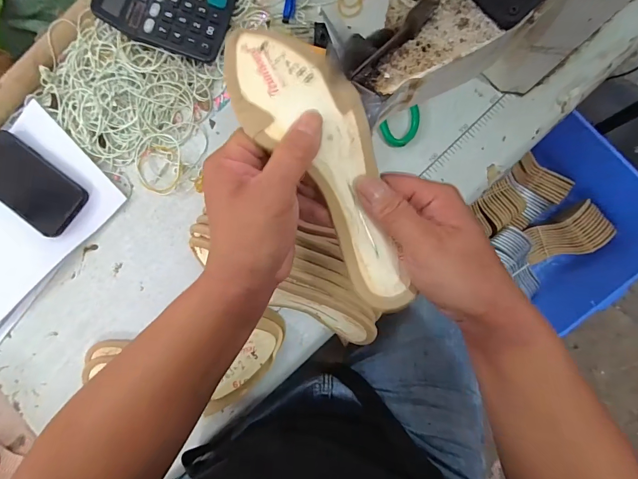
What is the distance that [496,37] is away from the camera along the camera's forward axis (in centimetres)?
26.0

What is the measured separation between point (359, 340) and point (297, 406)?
0.426 feet

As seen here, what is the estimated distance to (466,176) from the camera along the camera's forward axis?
43.7cm

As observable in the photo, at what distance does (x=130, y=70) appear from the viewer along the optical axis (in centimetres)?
43.7

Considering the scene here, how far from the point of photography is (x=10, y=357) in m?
0.456

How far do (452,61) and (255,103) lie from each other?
0.145 m

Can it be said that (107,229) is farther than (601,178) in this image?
No

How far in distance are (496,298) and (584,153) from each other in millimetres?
1005

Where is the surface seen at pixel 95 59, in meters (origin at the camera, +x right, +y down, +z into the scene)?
(-0.282, -0.226, 0.442)

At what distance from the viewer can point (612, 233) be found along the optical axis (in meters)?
0.985

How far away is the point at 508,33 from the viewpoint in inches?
10.41

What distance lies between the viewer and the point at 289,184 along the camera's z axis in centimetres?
23.1

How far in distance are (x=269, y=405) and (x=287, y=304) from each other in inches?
5.99

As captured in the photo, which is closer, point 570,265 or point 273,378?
point 273,378

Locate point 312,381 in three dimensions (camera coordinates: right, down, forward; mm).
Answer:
(-9, 195, 494)

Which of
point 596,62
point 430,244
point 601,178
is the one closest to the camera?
point 430,244

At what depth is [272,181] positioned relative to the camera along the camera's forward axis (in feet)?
0.742

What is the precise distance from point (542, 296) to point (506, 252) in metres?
0.189

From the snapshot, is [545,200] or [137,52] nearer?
[137,52]

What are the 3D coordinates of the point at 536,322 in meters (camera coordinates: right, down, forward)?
(0.149, 0.057, 0.253)

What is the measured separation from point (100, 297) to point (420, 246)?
41.1cm

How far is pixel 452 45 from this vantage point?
0.261m

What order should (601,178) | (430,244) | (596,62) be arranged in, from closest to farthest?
(430,244) → (596,62) → (601,178)
